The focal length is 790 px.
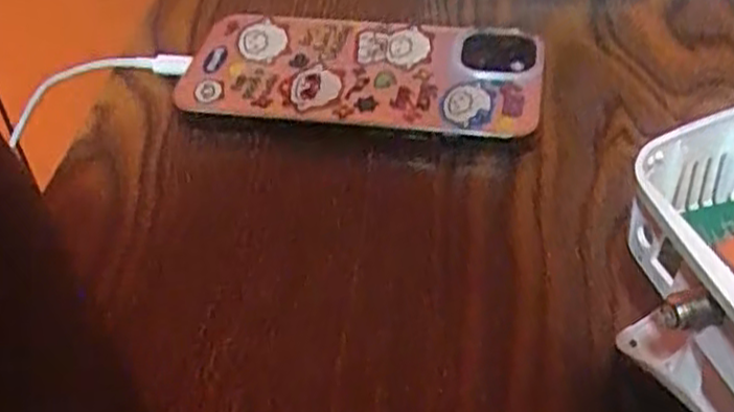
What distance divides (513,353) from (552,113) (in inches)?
4.11

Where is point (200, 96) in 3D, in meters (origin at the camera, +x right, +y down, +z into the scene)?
(-0.062, -0.041, 0.295)

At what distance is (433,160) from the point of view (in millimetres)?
287

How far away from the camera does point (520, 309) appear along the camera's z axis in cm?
24.7

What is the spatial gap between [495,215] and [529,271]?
25mm

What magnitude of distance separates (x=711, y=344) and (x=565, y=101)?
136 millimetres

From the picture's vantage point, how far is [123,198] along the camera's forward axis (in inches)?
10.73

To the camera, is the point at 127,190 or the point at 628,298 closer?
the point at 628,298

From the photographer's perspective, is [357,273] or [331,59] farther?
[331,59]

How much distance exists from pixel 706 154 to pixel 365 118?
0.120 m

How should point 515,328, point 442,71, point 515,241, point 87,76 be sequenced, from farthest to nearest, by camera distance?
point 87,76 → point 442,71 → point 515,241 → point 515,328

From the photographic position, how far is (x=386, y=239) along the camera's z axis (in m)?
0.261

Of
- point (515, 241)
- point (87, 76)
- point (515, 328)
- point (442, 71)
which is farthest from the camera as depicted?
point (87, 76)

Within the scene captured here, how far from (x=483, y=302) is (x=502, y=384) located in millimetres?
29

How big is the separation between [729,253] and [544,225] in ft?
0.289

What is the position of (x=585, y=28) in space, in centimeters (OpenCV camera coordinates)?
(9.6, -7.8, 35.1)

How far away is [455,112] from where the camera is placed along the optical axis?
0.952 ft

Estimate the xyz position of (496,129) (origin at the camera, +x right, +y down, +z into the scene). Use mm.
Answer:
(46, -27, 283)

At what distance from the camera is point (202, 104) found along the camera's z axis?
29.6 cm

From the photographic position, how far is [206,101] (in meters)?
0.296

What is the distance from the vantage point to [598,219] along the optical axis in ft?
0.883

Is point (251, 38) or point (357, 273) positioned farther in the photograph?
point (251, 38)

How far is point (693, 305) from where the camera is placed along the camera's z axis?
184mm
